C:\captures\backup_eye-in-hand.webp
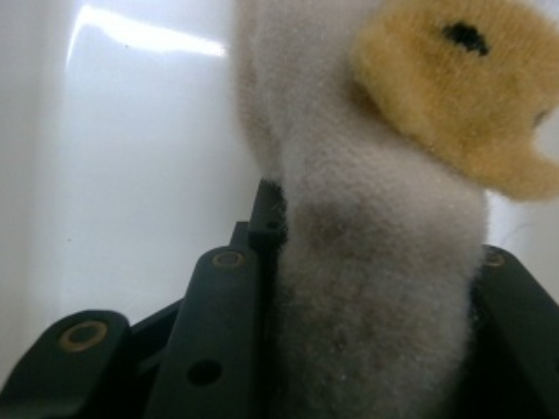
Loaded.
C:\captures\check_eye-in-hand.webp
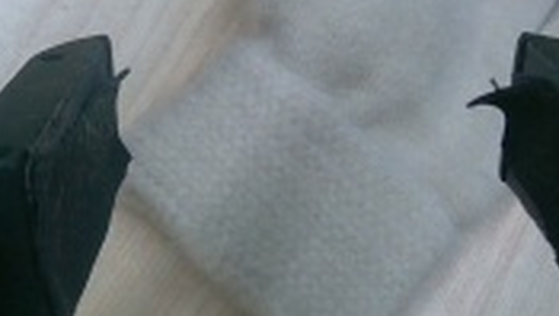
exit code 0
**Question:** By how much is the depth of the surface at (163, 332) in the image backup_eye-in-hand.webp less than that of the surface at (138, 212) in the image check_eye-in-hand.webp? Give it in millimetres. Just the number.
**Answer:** 100

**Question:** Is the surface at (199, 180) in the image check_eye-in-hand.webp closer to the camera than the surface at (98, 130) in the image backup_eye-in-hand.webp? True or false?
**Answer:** false

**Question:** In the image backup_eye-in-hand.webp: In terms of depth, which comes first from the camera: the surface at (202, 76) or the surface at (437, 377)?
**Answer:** surface at (437, 377)

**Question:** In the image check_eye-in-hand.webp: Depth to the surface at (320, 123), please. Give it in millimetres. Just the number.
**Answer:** 168

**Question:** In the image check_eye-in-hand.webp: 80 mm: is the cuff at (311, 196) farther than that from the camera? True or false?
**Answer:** true

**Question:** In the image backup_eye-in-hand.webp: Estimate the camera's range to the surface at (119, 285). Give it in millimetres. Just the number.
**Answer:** 134

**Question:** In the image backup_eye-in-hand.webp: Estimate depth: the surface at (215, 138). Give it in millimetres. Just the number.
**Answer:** 139

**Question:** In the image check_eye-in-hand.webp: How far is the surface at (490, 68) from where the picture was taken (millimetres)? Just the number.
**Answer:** 191

